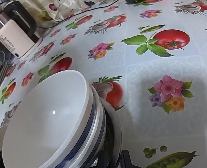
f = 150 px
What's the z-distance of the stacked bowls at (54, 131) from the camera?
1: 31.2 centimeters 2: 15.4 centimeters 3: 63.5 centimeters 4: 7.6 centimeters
2

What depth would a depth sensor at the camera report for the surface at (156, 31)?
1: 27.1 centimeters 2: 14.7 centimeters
1

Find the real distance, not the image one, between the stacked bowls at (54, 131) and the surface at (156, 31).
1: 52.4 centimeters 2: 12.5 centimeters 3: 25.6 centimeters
3

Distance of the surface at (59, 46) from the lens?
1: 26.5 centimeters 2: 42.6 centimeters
2

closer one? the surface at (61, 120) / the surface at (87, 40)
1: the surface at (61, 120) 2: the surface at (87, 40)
1

